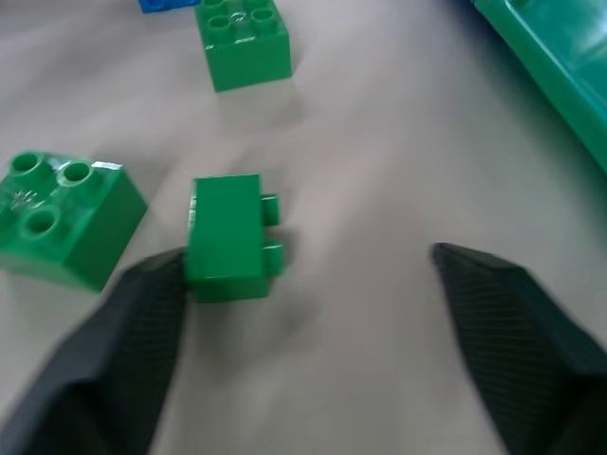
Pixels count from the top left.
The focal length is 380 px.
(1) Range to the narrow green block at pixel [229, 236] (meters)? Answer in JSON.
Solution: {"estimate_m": 0.096}
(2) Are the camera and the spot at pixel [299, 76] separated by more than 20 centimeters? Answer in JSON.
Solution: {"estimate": false}
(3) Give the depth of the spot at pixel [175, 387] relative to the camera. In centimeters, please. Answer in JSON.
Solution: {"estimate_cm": 9.2}
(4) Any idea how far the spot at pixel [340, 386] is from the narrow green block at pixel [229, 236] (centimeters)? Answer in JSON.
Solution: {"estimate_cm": 4.6}
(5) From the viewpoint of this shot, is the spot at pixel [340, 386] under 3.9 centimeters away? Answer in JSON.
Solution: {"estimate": false}
